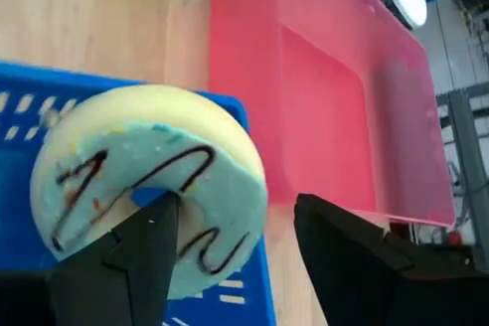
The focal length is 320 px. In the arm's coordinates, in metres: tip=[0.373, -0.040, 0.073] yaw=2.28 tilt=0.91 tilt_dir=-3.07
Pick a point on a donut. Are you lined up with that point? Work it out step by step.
Donut: pixel (149, 183)
Going straight down, the gripper lands at: (235, 203)
Error right in the image ≈ -0.028 m
Error up in the image ≈ 0.004 m
Image right, in the arm's axes = (cos(yaw), sin(yaw)) = (cos(2.28), sin(2.28)) = (-0.651, 0.759)
Image up, in the arm's axes = (-sin(yaw), cos(yaw)) = (-0.759, -0.651)
Move = error right × image right + error up × image up = -0.028 × (-0.651, 0.759) + 0.004 × (-0.759, -0.651) = (0.015, -0.024) m
New position = tip + move = (0.373, -0.040) + (0.015, -0.024) = (0.388, -0.064) m
Length of the move = √(0.015² + (-0.024)²) = 0.028 m
Lined up (within 0.02 m)? 0.028 ≥ 0.02, so no
